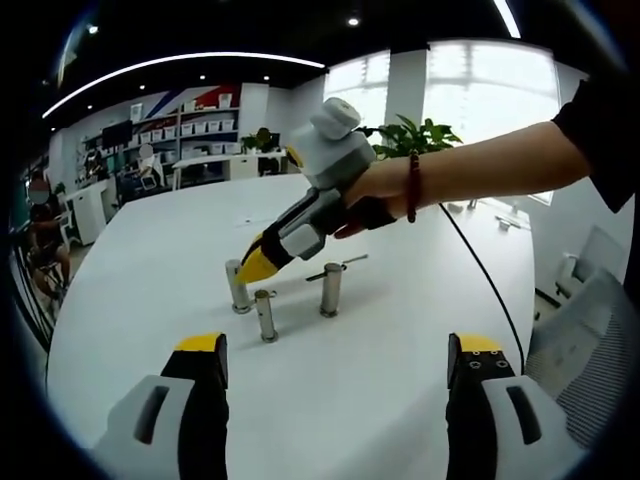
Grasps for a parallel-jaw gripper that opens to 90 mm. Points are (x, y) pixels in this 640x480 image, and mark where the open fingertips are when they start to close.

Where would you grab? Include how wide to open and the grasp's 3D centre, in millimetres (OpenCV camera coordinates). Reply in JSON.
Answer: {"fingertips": [[251, 316], [279, 318]], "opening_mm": 27, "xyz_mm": [-66, 71, 189]}

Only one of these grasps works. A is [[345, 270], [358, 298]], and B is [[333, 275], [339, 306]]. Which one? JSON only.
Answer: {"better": "B", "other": "slips"}

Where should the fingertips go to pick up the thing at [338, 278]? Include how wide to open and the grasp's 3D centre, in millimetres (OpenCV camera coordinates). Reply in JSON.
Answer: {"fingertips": [[302, 288], [359, 289]], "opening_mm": 65, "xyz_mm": [-2, 52, 234]}

